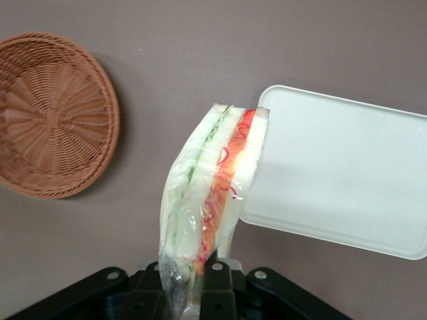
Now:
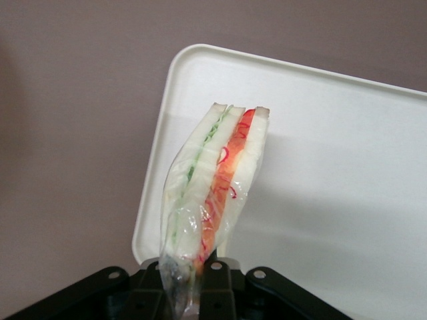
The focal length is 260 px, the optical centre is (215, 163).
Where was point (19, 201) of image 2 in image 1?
[155, 183]
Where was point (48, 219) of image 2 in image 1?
hidden
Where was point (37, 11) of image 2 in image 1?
[171, 62]
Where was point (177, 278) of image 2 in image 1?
moved
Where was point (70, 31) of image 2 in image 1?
[192, 74]
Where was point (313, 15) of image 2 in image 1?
[343, 67]
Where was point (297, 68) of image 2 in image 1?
[335, 97]
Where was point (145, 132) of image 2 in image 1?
hidden
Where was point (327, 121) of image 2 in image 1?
[352, 127]
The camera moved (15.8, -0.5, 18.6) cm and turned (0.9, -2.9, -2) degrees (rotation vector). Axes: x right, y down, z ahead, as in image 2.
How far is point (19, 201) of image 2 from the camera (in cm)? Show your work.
Match in image 1: (155, 183)
Lens distortion: small
With the camera's turn undone = (155, 183) rotated by (-0.9, 2.9, 2) degrees = (168, 185)
Shift in x = 168 - 19 = 149 px
Pixels from centre = 168 - 215 = -47 px
Depth = (focal length · move right - pixels from centre · move ahead) / shift = (260 · 15.8 - (-47) · 18.6) / 149 = (4108 - (-874.2)) / 149 = 4982.2 / 149 = 33.4 cm
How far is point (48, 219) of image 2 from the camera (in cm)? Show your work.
Match in image 1: hidden, so can't triangulate
Estimated depth ≈ 32.8 cm
